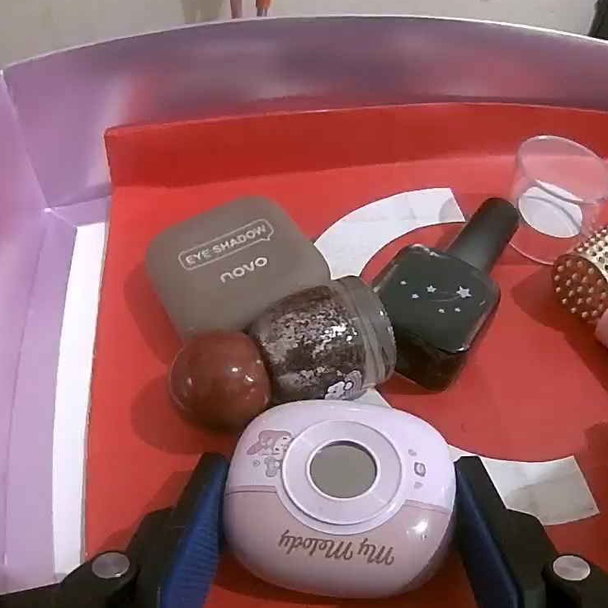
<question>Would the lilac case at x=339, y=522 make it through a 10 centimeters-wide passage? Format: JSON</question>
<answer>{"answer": true}</answer>
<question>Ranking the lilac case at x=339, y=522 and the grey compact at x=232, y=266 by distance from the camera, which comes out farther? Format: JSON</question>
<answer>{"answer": "grey compact"}</answer>
